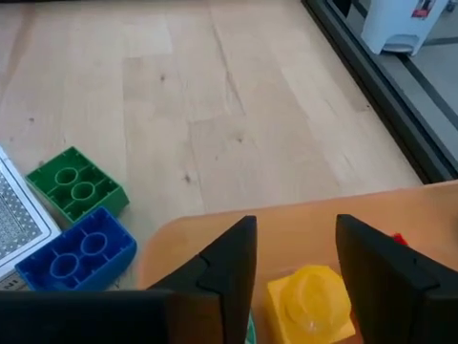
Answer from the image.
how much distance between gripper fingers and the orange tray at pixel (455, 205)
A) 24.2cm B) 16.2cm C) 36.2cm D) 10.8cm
D) 10.8cm
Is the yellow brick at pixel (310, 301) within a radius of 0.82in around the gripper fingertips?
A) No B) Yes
A) No
